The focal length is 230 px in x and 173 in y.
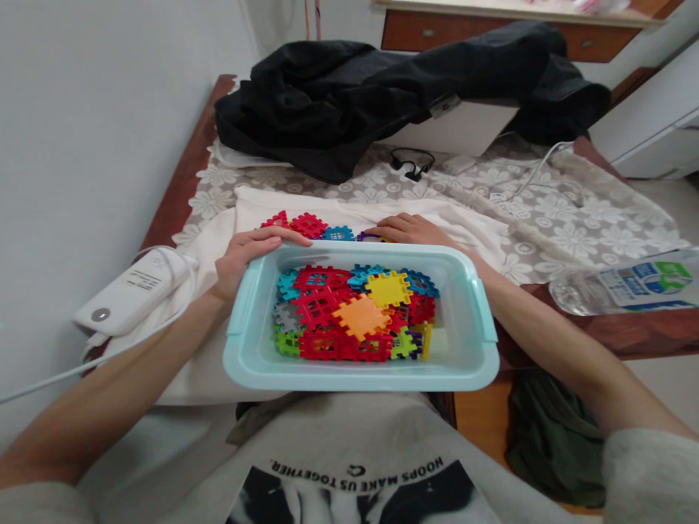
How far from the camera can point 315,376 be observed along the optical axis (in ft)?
0.652

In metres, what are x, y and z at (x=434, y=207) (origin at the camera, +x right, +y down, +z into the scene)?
(0.160, -0.137, 0.427)

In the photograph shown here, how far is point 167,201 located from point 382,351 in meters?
0.492

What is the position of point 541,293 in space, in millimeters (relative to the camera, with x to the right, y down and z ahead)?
(319, 69, 381)

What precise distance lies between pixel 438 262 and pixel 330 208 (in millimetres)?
225

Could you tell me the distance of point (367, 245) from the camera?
256 millimetres

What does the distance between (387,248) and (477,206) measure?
0.309 meters

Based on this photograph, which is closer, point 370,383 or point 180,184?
point 370,383

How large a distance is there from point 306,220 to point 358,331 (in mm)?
252

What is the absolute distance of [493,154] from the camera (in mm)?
537

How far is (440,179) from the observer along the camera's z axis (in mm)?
480

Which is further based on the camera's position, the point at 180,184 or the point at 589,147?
the point at 589,147

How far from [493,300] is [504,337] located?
75 millimetres

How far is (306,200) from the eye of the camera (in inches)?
15.93

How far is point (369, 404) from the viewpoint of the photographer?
1.341 feet

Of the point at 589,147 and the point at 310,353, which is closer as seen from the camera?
the point at 310,353

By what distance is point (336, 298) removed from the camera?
0.851 feet

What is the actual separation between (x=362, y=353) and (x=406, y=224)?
243 mm

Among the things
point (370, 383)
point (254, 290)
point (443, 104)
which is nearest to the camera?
point (370, 383)

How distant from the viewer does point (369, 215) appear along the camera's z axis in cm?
40.9

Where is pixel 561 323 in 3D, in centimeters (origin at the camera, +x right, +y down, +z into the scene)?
(26.5, 10.1, 28.7)

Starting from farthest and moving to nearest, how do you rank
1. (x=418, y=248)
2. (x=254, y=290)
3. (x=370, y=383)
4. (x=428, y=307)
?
1. (x=428, y=307)
2. (x=418, y=248)
3. (x=254, y=290)
4. (x=370, y=383)

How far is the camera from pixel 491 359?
0.209m
